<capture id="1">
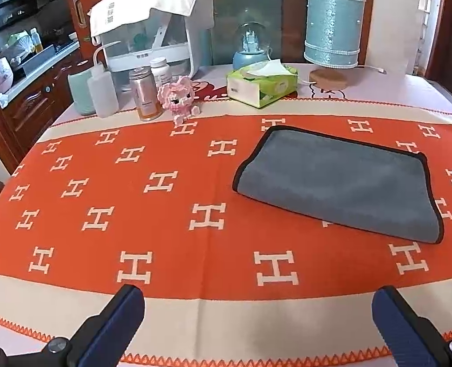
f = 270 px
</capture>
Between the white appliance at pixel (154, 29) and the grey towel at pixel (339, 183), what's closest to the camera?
The grey towel
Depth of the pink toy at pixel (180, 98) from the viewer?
20.2 inches
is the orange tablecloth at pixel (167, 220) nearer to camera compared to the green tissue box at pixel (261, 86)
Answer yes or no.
Yes
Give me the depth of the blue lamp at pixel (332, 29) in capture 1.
19.5 inches
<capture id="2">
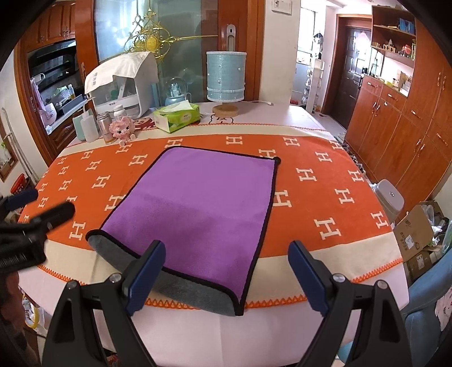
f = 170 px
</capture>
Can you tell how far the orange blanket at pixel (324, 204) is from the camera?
12.7 inches
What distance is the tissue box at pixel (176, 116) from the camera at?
19.0 inches
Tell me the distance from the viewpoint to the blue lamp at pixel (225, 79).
18.4 inches
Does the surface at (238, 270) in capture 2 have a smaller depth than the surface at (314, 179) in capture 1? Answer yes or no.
Yes
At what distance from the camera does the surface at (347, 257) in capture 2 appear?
9.4 inches
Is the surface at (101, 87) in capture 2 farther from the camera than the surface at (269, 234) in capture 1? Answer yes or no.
Yes
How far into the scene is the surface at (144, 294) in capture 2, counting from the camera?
3.1 inches
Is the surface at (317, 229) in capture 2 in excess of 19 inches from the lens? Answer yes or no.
No
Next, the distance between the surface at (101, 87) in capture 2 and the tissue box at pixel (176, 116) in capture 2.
17.5 inches
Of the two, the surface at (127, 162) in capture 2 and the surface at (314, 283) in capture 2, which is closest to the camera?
The surface at (314, 283) in capture 2
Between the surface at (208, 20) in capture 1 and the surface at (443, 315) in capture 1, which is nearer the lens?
The surface at (443, 315) in capture 1
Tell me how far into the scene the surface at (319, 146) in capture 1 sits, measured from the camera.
16.7 inches
